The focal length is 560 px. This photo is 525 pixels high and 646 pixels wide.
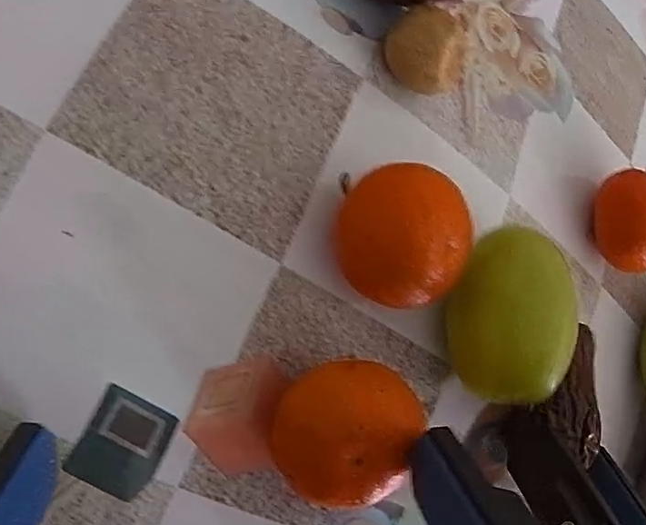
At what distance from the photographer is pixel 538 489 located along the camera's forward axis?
0.512 feet

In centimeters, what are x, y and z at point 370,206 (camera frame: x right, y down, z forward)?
(1.1, -1.3, 12.7)

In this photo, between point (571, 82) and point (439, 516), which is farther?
point (571, 82)

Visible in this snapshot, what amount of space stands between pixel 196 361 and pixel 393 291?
0.049 meters

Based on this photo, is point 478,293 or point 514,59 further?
point 514,59

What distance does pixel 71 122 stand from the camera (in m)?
0.116

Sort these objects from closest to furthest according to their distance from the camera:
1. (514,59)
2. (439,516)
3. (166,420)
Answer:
(439,516) → (166,420) → (514,59)

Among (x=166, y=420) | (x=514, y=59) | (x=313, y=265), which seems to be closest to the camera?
(x=166, y=420)

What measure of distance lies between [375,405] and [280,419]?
0.072 ft

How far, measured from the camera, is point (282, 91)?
14.3 centimetres

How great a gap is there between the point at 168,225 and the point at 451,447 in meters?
0.080

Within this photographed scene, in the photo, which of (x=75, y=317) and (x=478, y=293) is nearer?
(x=75, y=317)

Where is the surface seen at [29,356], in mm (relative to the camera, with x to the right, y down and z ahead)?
(-63, 21, 109)

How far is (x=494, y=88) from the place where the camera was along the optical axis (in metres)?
0.182

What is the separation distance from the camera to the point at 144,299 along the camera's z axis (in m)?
0.123

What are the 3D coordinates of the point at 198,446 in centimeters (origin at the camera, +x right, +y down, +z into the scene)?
(-2.9, 4.4, 12.7)

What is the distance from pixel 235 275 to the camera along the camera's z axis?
0.439 ft

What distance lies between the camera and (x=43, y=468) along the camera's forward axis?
94mm

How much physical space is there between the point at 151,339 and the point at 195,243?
25 mm

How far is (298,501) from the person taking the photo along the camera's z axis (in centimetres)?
13.9

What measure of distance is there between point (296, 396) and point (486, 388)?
5.9 centimetres

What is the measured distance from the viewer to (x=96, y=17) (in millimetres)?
119

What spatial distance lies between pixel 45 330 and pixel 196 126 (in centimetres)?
6.0
